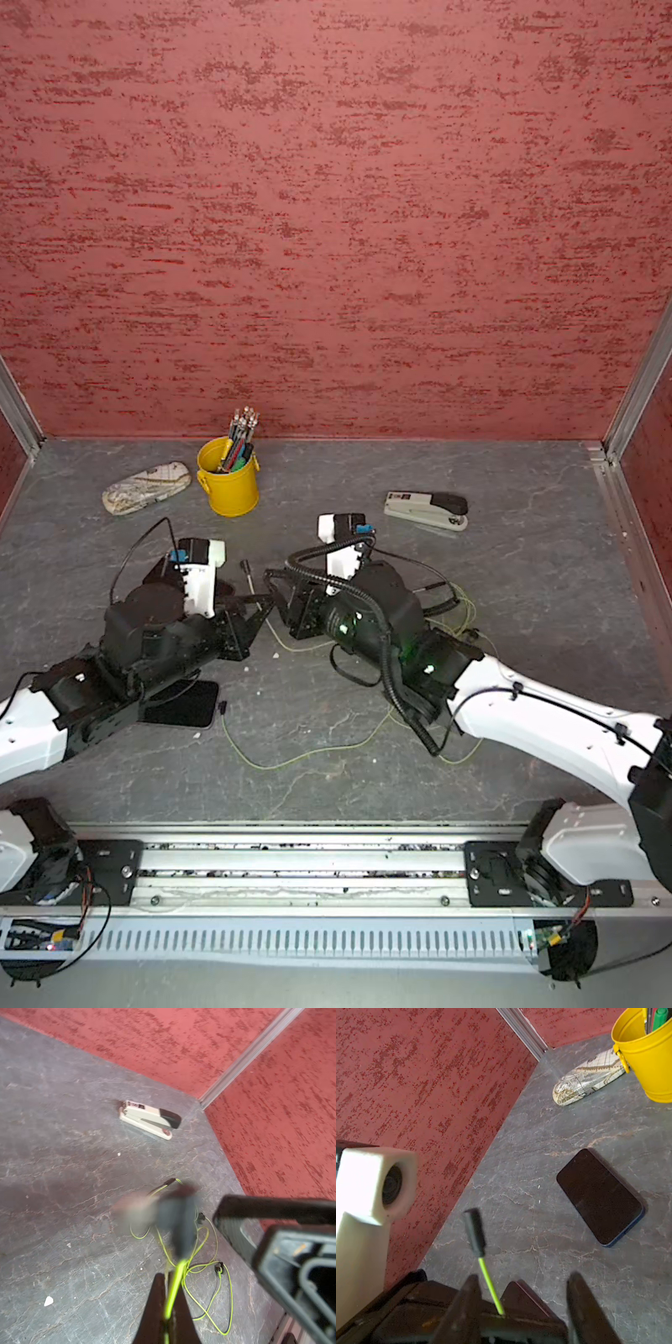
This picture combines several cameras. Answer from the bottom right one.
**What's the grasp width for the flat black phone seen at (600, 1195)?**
Around 7.5 cm.

